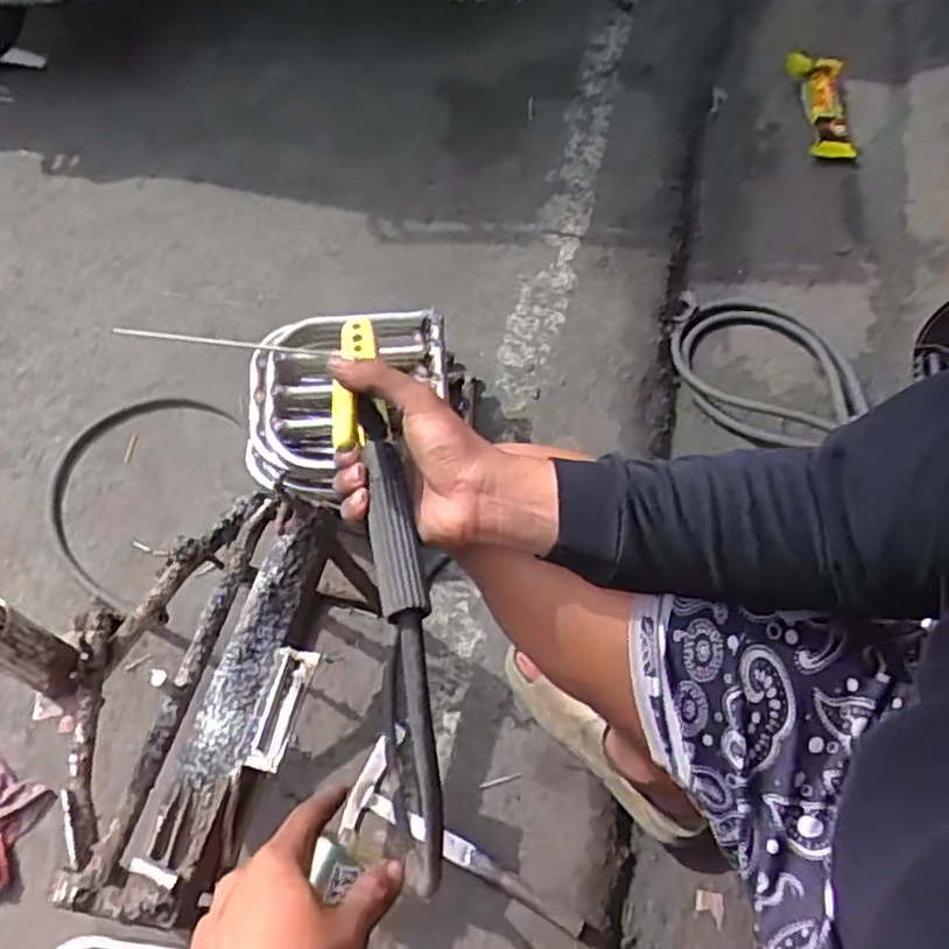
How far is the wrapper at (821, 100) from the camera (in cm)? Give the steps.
Edges: (812, 56), (830, 160)
Real span: about 20.9 cm
Apparent span = sqrt((830 - 812)^2 + (160 - 56)^2) = 106 px
Focal length: about 750 px
Depth = focal length * real span / apparent span = 750 * 20.9 / 106 = 147.9 cm
